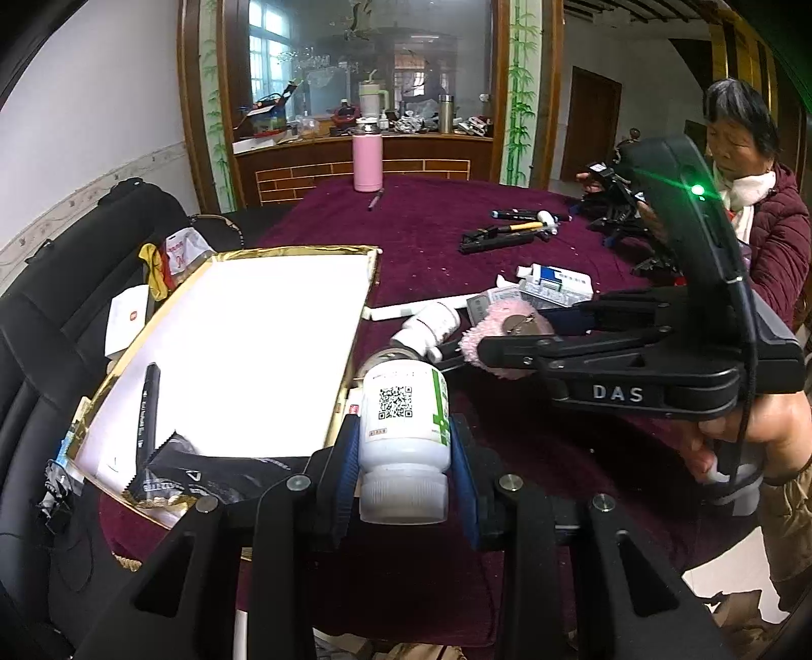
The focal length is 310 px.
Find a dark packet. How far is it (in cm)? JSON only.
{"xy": [176, 475], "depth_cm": 13.4}
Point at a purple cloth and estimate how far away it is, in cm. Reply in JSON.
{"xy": [393, 583], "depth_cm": 14.3}
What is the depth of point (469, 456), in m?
0.092
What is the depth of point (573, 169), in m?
3.657
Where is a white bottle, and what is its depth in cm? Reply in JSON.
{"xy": [404, 452], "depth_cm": 9.6}
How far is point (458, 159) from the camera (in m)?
1.181
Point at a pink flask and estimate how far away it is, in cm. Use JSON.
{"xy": [368, 140], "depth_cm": 58.7}
